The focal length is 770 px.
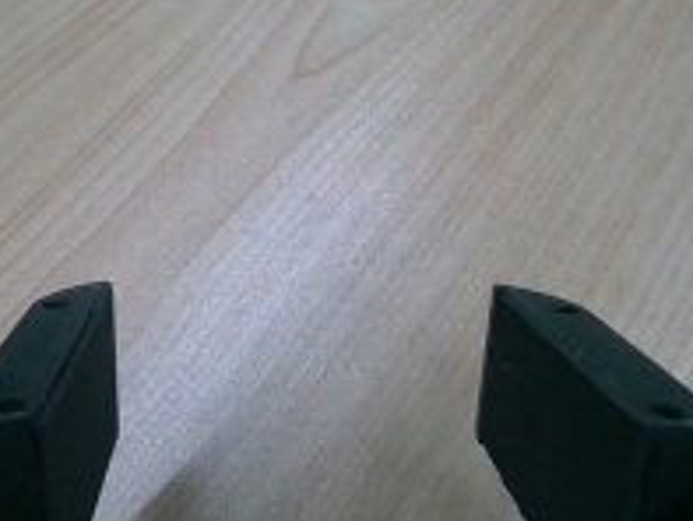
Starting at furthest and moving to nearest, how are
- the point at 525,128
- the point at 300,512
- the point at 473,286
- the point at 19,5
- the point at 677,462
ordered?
the point at 19,5, the point at 525,128, the point at 473,286, the point at 300,512, the point at 677,462

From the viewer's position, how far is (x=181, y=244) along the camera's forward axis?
0.139 meters

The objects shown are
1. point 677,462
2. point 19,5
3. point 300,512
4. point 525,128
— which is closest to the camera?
point 677,462

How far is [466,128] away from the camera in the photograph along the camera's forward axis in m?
0.158

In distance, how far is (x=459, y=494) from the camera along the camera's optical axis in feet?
0.374

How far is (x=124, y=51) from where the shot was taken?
170 millimetres

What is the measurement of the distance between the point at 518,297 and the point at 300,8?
10.9 centimetres

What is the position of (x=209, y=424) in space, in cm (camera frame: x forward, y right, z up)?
(11.8, -2.2, -2.6)

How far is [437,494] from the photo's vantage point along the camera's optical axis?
0.373 feet

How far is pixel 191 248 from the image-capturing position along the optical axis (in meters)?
0.138

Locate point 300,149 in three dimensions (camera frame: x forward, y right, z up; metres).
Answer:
(0.153, -0.010, 0.022)

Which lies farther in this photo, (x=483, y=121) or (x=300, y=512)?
(x=483, y=121)

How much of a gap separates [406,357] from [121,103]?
0.083 m

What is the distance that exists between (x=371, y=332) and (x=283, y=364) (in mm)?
16

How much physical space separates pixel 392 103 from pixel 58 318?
97 millimetres

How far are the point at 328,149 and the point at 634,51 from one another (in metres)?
0.069

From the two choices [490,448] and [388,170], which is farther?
[388,170]

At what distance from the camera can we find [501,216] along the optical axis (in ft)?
0.476

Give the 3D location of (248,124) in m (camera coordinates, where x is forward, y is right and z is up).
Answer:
(0.157, -0.021, 0.028)

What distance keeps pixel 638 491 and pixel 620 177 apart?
3.54 inches

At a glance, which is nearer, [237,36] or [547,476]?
[547,476]

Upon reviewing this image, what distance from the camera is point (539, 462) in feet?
0.285

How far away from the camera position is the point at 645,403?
2.91 inches
